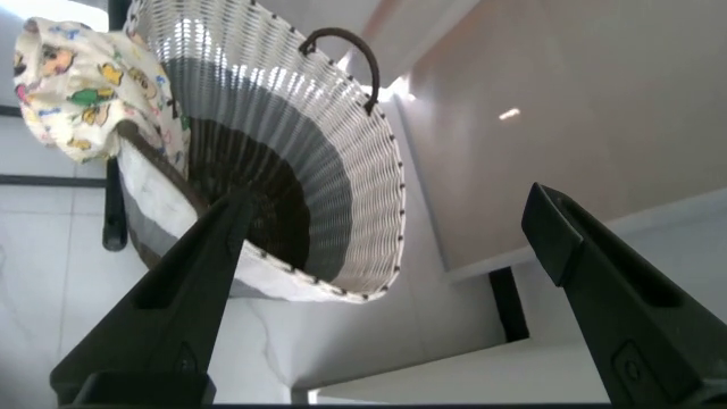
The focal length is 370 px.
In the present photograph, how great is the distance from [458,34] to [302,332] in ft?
3.341

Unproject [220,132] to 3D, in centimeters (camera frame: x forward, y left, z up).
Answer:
(78.8, 29.8, 15.4)

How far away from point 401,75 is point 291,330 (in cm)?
93.9

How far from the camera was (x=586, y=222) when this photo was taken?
0.488 feet

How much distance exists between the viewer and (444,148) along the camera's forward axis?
1.243 metres

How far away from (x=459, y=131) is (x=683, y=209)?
617 millimetres

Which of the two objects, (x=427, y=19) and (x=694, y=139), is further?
(x=427, y=19)

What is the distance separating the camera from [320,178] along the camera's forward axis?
74.7 centimetres

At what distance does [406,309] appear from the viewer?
105.9cm

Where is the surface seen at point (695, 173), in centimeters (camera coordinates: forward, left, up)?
(74.7, -69.8, 6.4)

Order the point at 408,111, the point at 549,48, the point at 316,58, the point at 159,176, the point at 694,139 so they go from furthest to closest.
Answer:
the point at 408,111
the point at 549,48
the point at 694,139
the point at 316,58
the point at 159,176

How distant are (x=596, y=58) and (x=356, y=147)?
686 mm

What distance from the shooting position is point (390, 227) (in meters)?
0.561

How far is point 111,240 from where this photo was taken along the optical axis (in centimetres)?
71.4

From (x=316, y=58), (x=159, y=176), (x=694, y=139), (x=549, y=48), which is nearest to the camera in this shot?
(x=159, y=176)

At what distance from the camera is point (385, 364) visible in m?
0.957

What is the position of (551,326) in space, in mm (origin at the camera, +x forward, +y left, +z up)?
(1075, -569, -363)

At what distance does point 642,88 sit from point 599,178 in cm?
22.0

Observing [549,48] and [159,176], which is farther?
[549,48]

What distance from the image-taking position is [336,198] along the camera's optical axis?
2.347 ft

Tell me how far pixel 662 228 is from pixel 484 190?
450 mm

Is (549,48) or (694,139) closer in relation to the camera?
(694,139)

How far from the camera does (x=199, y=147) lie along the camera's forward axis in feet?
2.569
